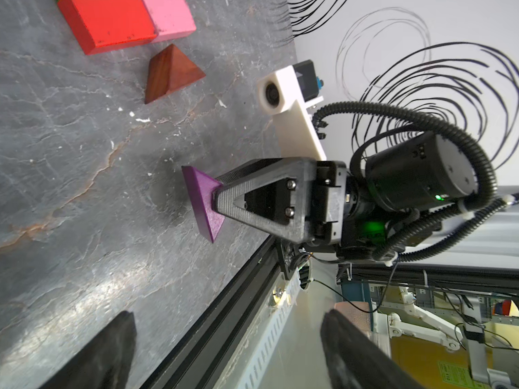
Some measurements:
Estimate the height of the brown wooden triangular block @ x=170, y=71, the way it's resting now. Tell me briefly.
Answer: It's 30 mm tall.
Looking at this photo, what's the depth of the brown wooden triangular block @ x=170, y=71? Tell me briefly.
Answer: Maybe 175 mm.
